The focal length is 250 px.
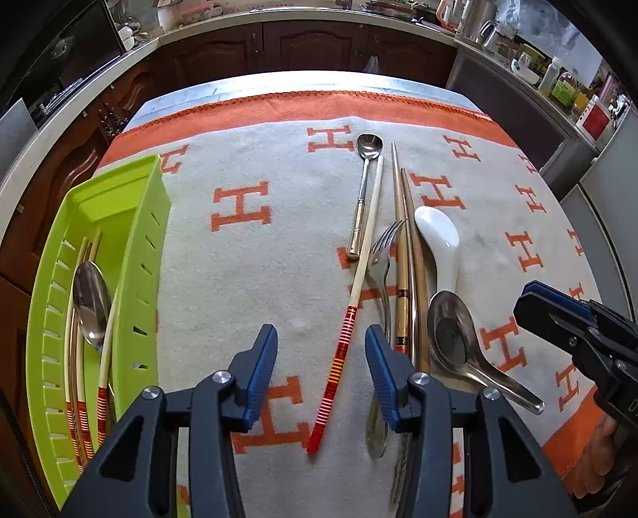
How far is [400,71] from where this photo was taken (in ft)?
2.220

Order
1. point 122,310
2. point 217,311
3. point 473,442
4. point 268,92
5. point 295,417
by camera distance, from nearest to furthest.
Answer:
point 473,442
point 122,310
point 295,417
point 217,311
point 268,92

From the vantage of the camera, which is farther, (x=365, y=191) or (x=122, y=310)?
(x=365, y=191)

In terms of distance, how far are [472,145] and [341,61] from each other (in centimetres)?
70.9

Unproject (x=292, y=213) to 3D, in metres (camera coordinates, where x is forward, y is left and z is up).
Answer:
(0.178, 0.018, 0.042)

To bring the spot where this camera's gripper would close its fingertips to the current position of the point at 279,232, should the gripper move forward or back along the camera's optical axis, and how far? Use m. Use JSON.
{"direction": "forward", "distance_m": 0.039}

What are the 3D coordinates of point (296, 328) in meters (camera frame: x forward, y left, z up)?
(0.142, 0.012, -0.035)

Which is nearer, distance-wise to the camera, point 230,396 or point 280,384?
point 230,396

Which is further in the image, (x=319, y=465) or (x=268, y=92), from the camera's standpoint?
(x=268, y=92)

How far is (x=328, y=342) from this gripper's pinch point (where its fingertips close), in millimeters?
14

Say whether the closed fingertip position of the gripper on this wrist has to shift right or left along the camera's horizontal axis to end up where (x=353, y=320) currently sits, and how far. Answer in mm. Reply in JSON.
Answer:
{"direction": "right", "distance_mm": 22}

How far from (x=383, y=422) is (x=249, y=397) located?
3.54 inches

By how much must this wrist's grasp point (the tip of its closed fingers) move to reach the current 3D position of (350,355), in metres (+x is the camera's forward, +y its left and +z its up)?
(0.006, -0.020, -0.015)

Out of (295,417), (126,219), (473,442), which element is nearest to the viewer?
(473,442)

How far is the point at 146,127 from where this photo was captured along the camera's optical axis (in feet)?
0.774

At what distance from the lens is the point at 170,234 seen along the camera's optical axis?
0.165m

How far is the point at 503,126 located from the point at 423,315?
825 millimetres

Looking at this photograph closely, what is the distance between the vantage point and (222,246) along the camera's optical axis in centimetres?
16.3

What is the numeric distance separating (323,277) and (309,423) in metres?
0.090

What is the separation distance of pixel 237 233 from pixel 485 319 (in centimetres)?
19.3

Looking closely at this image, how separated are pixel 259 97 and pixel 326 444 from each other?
368 mm

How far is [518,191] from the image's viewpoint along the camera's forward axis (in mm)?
224

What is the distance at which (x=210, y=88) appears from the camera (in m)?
0.294

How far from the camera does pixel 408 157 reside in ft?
0.720

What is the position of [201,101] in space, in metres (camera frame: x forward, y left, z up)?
(0.269, 0.173, 0.251)

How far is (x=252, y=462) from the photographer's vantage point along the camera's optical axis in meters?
0.104

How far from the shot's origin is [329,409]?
12.0cm
